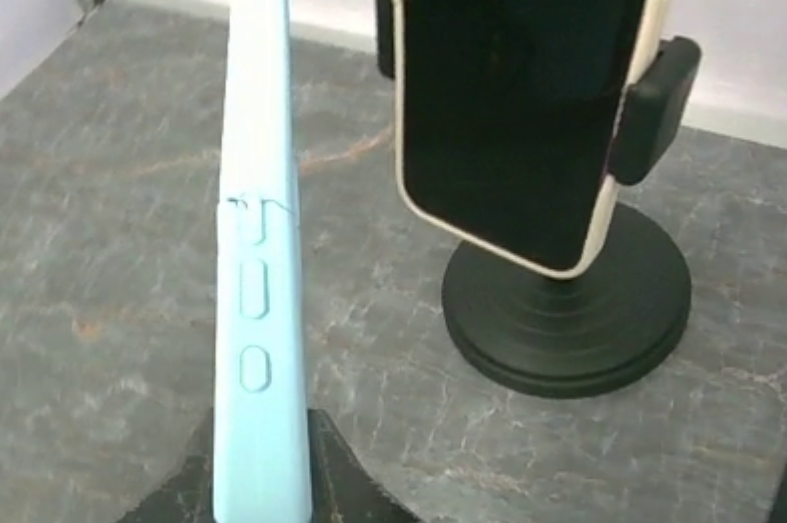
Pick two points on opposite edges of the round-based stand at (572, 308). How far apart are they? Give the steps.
Actual span ≈ 10.9 cm
Endpoints: (451, 338), (690, 280)
Apparent span = √((690 - 451)² + (338 - 280)²) = 246 px
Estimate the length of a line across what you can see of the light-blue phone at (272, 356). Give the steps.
Actual span ≈ 1.1 cm
Endpoints: (217, 358), (303, 356)
Apparent span = √((303 - 217)² + (358 - 356)²) = 86 px
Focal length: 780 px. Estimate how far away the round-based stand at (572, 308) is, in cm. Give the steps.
Distance from the camera = focal length × actual span / apparent span = 780 × 10.9 / 246 = 34.6 cm
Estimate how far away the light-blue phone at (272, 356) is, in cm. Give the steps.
Distance from the camera = focal length × actual span / apparent span = 780 × 1.1 / 86 = 10.0 cm
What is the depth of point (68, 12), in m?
0.742
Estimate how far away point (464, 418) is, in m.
0.360
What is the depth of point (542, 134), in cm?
22.7
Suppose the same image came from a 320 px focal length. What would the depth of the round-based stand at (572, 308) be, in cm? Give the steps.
Distance from the camera = focal length × actual span / apparent span = 320 × 10.9 / 246 = 14.2 cm
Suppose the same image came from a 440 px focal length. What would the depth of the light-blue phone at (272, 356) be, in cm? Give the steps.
Distance from the camera = focal length × actual span / apparent span = 440 × 1.1 / 86 = 5.6 cm
